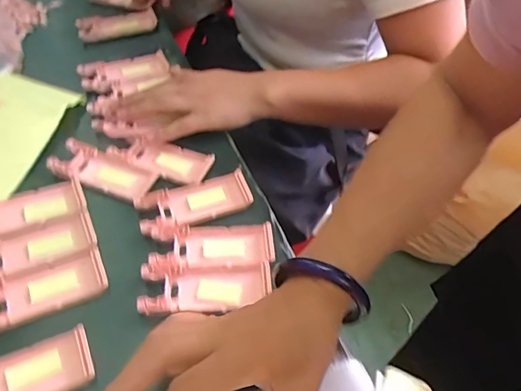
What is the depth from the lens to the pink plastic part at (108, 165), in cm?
43.1
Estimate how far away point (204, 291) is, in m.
0.349
